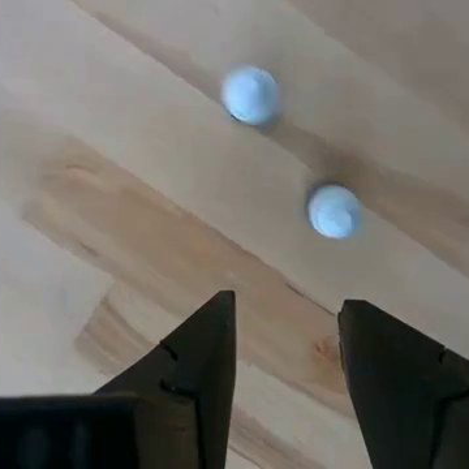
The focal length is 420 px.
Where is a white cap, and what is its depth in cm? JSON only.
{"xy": [334, 209], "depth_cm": 13.6}
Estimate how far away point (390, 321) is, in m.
0.088
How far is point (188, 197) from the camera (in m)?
0.178
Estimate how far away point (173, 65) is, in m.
0.167
